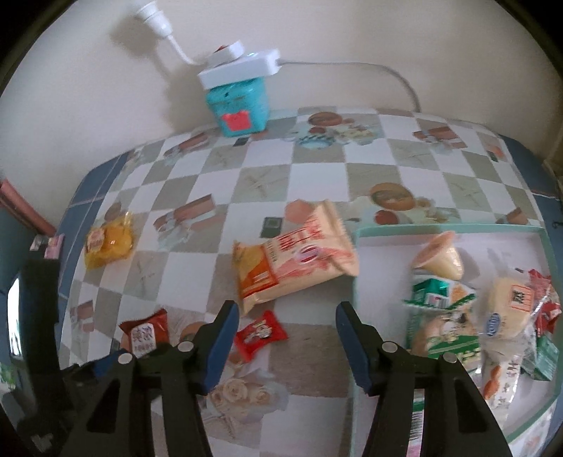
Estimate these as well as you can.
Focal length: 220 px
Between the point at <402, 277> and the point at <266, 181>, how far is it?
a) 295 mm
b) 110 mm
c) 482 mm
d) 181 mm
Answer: d
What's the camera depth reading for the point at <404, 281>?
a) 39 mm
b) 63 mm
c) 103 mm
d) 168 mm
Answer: d
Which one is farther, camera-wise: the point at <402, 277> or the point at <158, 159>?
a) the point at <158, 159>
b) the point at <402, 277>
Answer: a
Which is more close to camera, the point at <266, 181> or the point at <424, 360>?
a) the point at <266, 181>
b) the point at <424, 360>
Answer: b
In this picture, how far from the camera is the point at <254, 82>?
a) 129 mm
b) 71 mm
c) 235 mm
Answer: c
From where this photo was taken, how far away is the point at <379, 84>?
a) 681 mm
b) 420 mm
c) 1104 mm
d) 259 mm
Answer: d
